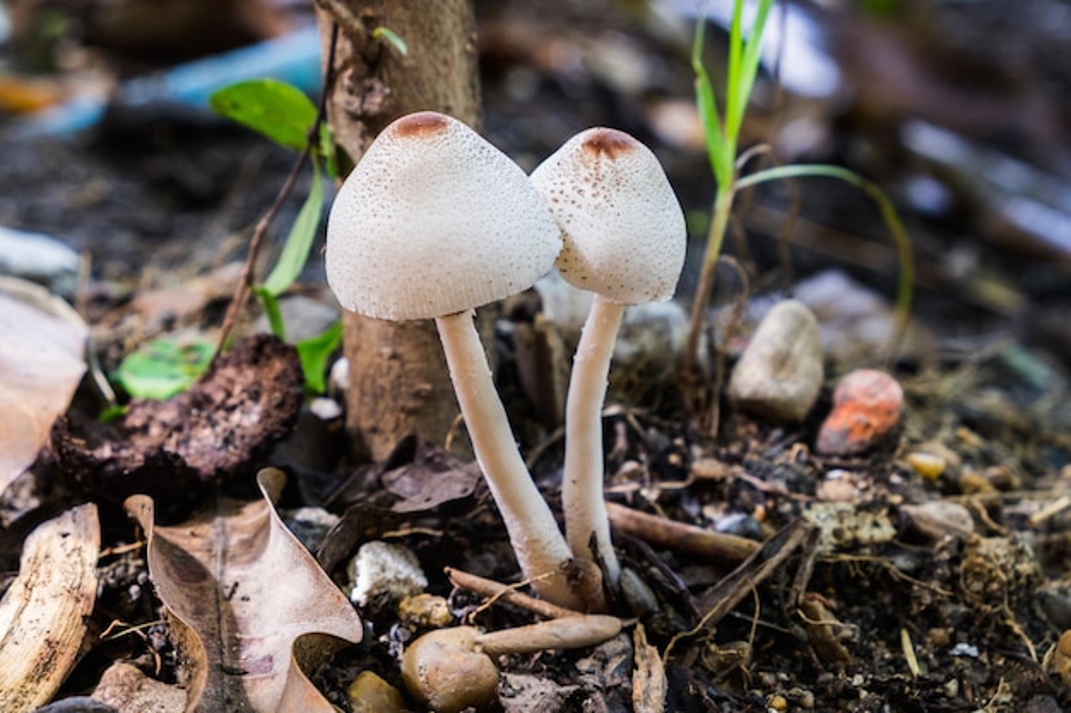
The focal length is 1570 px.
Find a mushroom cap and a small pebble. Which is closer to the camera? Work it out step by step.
Mushroom cap: at (435, 224), depth: about 23.3 cm
Small pebble: at (781, 365), depth: about 32.2 cm
Compare the depths: 23.3 < 32.2
Closer: mushroom cap
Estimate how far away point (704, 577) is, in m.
0.286
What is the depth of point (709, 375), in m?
0.330
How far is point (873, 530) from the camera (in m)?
0.301
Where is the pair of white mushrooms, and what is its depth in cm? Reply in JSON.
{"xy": [491, 252], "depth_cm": 23.2}
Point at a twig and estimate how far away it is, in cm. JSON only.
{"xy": [274, 212], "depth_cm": 29.9}
